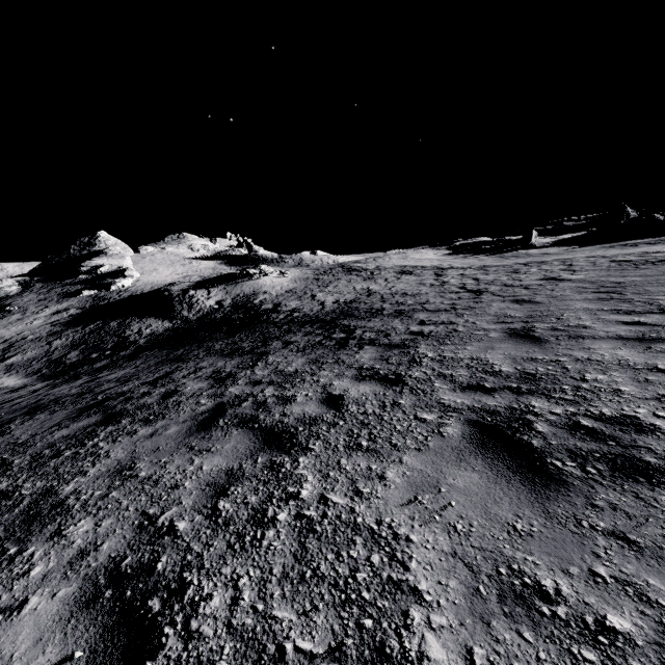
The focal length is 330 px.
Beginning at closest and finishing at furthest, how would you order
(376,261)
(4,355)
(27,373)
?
(27,373)
(4,355)
(376,261)

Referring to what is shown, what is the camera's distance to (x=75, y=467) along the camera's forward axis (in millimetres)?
4332

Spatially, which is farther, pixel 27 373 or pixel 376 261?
pixel 376 261

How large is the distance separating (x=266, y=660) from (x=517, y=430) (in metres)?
2.79

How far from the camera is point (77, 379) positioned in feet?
45.6

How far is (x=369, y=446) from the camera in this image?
3.48m

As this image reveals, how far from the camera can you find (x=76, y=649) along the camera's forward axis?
6.19ft

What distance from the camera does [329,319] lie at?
13859 millimetres

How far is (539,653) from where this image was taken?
1498mm

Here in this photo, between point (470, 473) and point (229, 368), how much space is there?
695cm

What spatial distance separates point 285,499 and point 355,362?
406cm

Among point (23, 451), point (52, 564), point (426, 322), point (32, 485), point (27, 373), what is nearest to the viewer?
point (52, 564)

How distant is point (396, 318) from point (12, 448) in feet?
31.1

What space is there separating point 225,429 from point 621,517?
4110mm

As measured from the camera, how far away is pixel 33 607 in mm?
2225

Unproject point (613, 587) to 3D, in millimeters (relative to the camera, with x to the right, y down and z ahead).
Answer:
(1451, 1317, 1717)

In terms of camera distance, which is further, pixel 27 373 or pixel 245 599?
pixel 27 373

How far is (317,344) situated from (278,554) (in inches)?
281

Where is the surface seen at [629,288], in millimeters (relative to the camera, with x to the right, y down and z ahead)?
(8497, -1265, 9523)

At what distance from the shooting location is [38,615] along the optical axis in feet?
7.07

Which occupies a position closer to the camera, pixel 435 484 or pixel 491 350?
pixel 435 484

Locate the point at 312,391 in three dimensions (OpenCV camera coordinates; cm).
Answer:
(-33, 97, 548)

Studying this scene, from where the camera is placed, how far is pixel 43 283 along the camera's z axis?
5506cm
